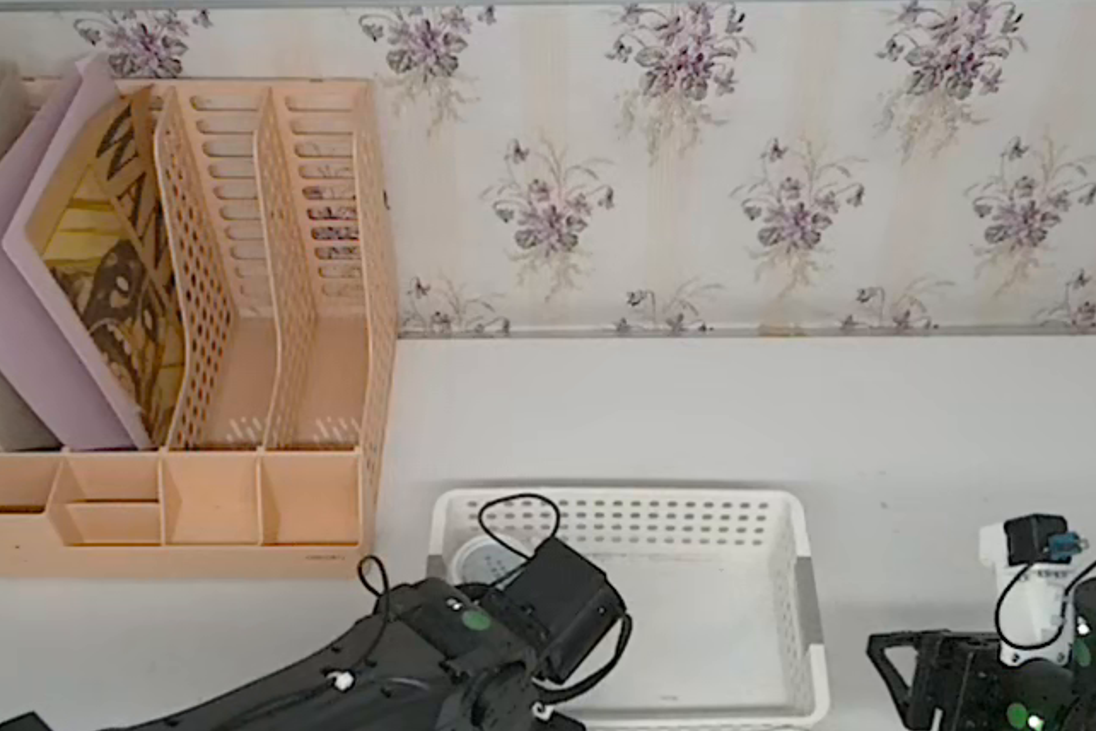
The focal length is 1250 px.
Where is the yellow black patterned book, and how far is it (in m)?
(135, 327), 1.036 m
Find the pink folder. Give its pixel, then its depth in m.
(33, 335), 0.935 m
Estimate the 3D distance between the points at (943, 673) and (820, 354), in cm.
52.2
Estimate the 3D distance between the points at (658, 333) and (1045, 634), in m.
0.594
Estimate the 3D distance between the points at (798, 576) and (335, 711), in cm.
51.0
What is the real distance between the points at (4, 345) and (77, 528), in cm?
17.5
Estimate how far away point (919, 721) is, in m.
0.785
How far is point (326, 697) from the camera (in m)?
0.554
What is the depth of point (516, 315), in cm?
125.5
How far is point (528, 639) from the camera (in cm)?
68.4
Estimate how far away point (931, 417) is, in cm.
116.5
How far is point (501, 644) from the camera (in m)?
0.628
